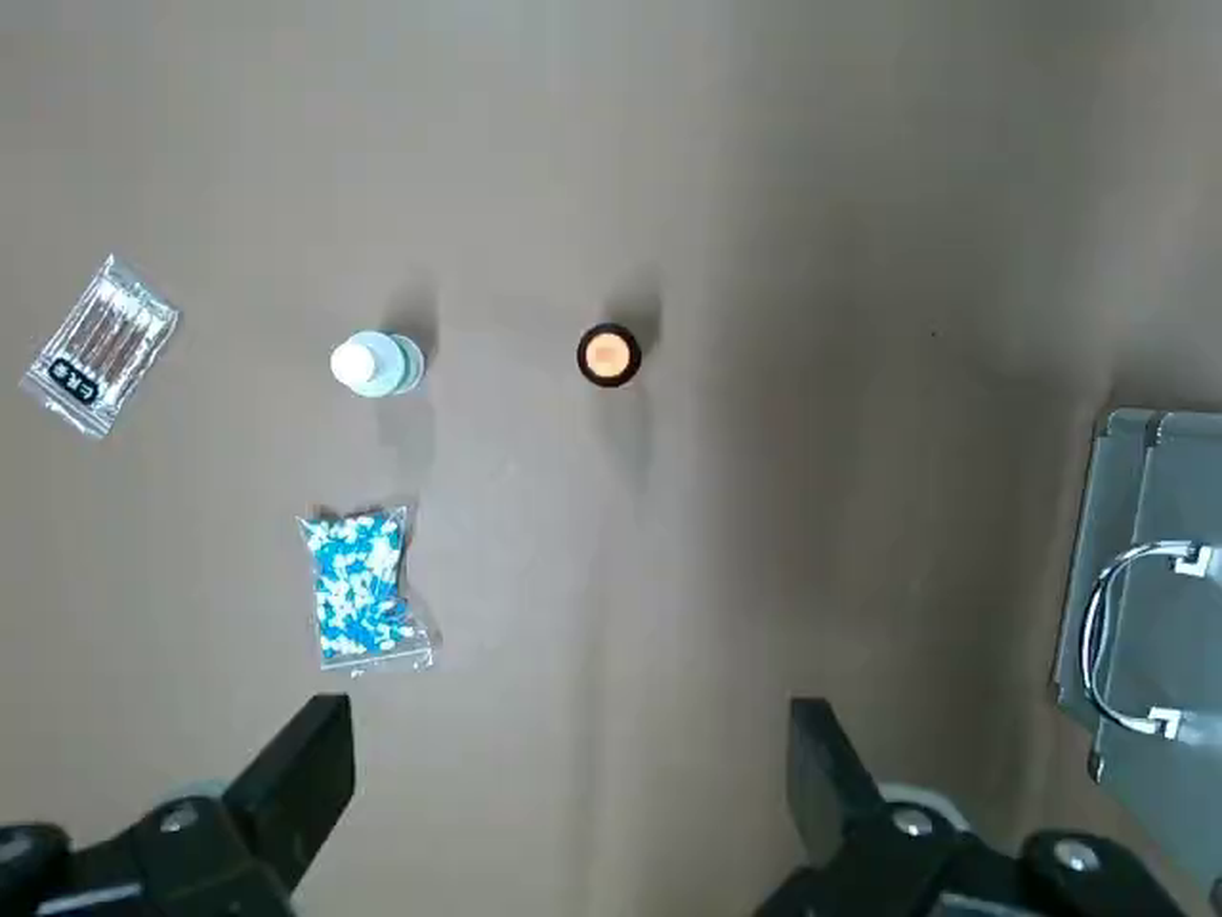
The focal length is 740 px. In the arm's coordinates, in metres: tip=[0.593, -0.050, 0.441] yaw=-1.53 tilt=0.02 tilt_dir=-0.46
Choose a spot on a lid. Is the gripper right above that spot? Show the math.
Lid: pixel (1146, 631)
Spot straight below the gripper: (608, 471)
Offset right in the image ≈ 0.333 m
Offset up in the image ≈ -0.084 m
Image right, in the arm's axes = (cos(yaw), sin(yaw)) = (cos(-1.53), sin(-1.53)) = (0.041, -0.999)
Image up, in the arm's axes = (-sin(yaw), cos(yaw)) = (0.999, 0.041)
Move = offset right · image right + offset up · image up = 0.333 · (0.041, -0.999) + (-0.084) · (0.999, 0.041) = (-0.070, -0.336) m
Target = tip + move = (0.593, -0.050) + (-0.070, -0.336) = (0.523, -0.386) m
Length of the move = √((-0.070)² + (-0.336)²) = 0.343 m
Lined up (within 0.02 m)? 0.343 ≥ 0.02, so no
